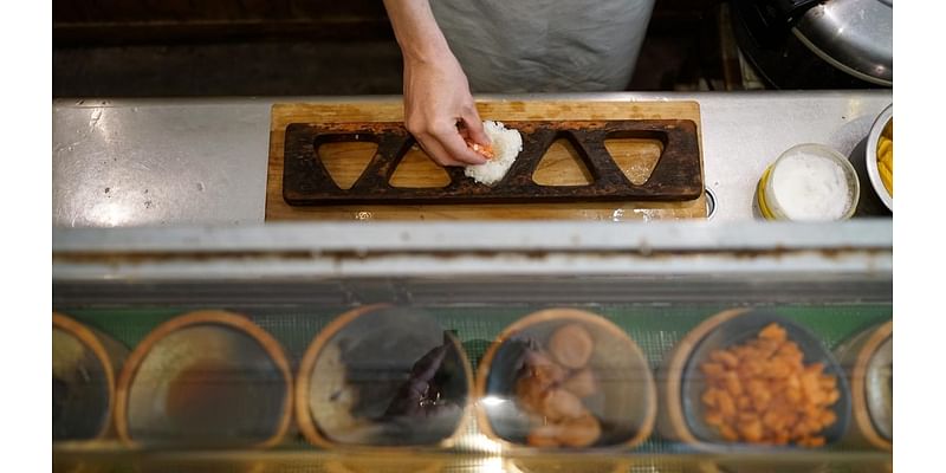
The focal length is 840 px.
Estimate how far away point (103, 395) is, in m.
0.619
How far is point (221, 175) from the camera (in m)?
0.932
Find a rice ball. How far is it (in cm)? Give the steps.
Position in the image: (500, 154)
Opposite edges: (483, 182), (511, 128)
Apparent size = √((511 − 483)² + (182 − 128)²) = 61 px
Physical size ≈ 6.5 cm
Depth = focal length × physical size ÷ apparent size = 840 × 6.5 ÷ 61 = 89.5 cm
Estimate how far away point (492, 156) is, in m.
0.887
